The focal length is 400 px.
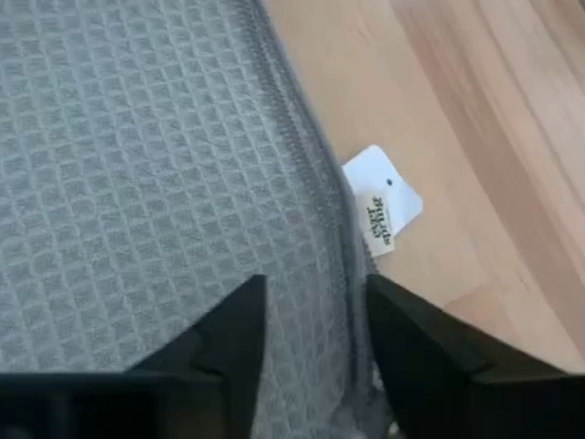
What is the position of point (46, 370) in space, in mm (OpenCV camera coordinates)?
(-77, 47, 122)

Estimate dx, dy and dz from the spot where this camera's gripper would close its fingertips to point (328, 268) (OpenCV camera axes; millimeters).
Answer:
(5, -1, 38)

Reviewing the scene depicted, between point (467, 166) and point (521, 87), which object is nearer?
point (467, 166)

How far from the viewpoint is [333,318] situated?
0.14 m

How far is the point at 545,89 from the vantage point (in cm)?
21.0

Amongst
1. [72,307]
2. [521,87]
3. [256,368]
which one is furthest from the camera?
[521,87]

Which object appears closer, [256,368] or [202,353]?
[202,353]

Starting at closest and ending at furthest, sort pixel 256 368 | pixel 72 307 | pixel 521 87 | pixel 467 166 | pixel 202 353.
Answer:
pixel 202 353 < pixel 256 368 < pixel 72 307 < pixel 467 166 < pixel 521 87

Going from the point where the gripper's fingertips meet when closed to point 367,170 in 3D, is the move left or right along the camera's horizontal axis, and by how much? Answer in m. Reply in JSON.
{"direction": "right", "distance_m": 0.023}

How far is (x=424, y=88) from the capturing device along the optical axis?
18.9 centimetres

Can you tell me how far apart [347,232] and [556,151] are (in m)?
0.13

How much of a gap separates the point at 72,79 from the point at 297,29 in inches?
3.80

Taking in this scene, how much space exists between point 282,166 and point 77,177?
0.07 metres

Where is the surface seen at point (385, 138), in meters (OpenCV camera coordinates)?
(0.041, -0.036, 0.176)

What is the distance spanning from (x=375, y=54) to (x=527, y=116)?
0.279 ft

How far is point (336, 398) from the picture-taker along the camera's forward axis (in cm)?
13.6

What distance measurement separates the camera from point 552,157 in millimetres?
199

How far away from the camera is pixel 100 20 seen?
6.09 inches

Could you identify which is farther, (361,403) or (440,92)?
(440,92)

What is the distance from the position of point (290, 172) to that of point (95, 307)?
0.09 metres

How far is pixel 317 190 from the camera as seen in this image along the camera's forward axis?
0.16 m

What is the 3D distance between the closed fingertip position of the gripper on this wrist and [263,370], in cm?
4.3

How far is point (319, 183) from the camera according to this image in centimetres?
16.0

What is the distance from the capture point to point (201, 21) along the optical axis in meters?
0.17

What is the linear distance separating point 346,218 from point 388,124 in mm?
53

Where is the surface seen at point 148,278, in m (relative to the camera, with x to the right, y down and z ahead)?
(-0.050, 0.020, 0.136)

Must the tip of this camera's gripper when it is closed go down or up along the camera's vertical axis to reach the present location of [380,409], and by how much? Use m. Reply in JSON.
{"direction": "down", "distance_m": 0.047}
